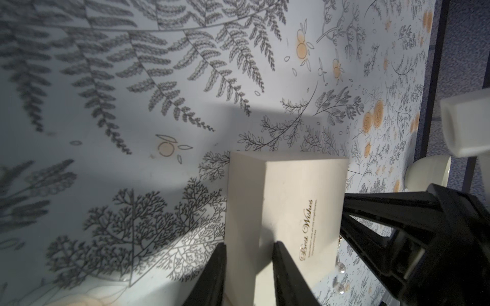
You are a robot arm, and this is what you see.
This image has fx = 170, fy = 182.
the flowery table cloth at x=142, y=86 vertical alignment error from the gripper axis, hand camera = 7.7 cm up
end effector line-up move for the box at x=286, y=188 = 2.2 cm right / 2.9 cm up
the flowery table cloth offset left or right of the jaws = 4.8 cm left
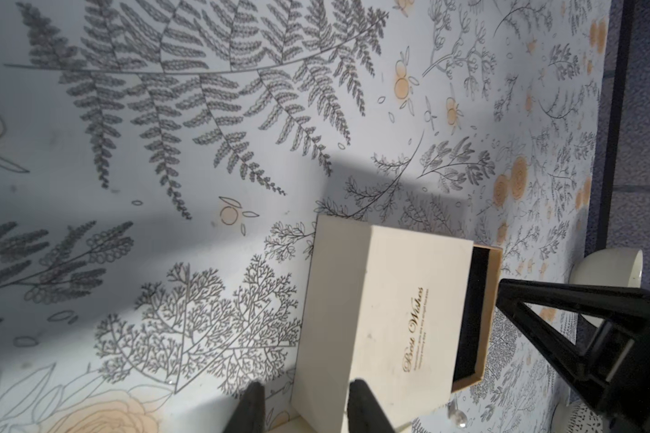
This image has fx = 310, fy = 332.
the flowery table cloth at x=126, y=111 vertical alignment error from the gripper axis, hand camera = 7.2 cm up
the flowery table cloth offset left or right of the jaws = 5.7 cm left
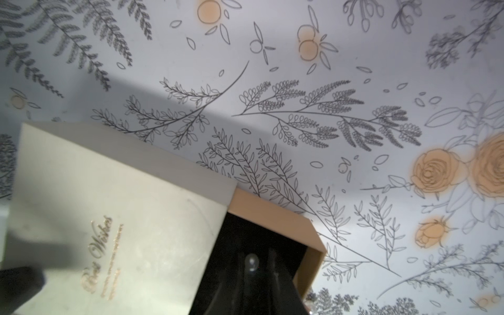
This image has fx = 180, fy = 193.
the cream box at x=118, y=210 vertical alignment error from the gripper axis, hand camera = 3.4 cm up
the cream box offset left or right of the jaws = 6.1 cm left
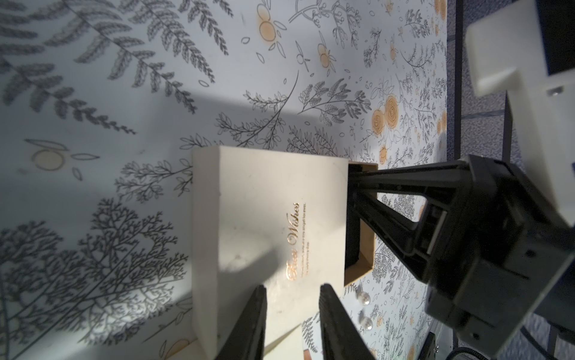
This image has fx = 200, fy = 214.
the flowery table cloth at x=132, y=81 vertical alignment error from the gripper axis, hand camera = 8.4 cm up
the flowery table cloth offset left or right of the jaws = 6.9 cm left
